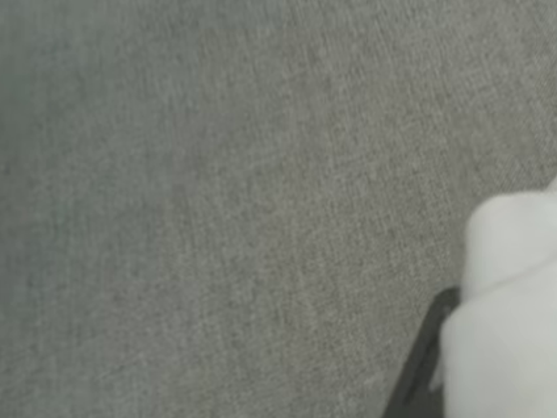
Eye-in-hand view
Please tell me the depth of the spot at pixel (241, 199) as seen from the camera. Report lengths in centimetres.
17.7
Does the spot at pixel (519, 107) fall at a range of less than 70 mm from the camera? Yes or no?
No.
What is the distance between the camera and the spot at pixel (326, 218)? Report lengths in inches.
6.5
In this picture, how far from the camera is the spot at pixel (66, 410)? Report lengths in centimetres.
16.9
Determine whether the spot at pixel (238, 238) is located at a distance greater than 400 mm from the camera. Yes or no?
No.
